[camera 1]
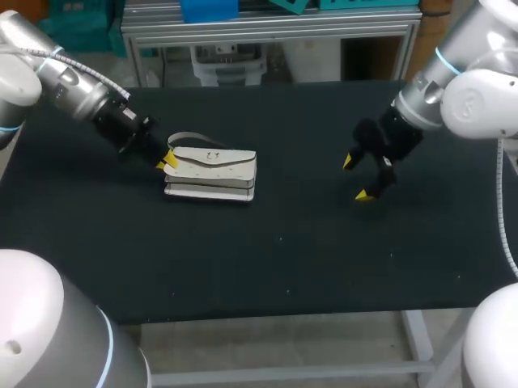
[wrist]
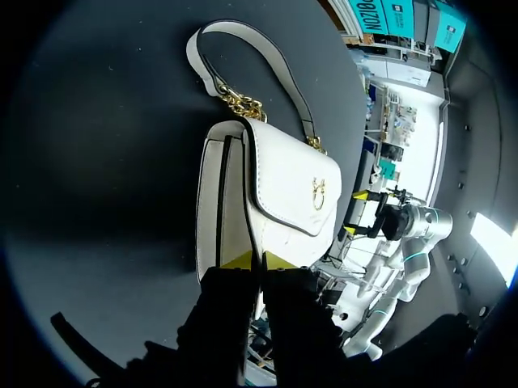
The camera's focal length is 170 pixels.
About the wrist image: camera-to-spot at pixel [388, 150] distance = 3.512 meters
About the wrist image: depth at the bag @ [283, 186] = 0.109 meters
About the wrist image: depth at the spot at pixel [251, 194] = 0.095 meters
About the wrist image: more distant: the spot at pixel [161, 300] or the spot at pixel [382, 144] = the spot at pixel [382, 144]
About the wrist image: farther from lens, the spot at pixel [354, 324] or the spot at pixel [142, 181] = the spot at pixel [354, 324]
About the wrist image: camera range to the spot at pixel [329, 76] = 0.243 meters
